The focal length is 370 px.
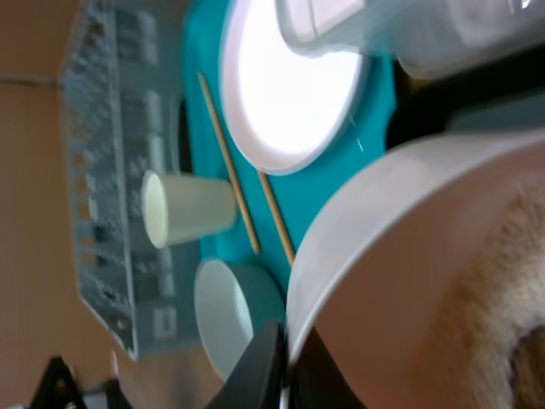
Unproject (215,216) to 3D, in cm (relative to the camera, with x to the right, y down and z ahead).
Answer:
(-6.0, 1.3, 39.3)

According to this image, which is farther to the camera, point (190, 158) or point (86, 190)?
point (86, 190)

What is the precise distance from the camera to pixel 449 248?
4.40 inches

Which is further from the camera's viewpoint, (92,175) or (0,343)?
(0,343)

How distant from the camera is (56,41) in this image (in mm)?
753

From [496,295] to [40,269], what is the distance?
1092 millimetres

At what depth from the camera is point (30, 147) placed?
96.8cm

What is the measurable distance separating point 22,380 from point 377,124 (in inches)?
43.05

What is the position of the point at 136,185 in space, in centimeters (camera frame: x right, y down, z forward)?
(-16.0, -2.2, 44.0)

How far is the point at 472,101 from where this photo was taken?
194 millimetres

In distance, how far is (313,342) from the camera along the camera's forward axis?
7.8 centimetres

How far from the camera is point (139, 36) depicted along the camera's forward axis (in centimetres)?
44.2

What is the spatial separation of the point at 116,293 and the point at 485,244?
0.714 metres

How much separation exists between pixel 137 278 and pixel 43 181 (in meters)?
0.717

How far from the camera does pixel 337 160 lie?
0.279m

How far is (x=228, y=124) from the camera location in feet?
1.202

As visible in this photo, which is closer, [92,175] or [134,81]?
[134,81]

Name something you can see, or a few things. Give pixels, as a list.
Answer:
- bowl [412, 261]
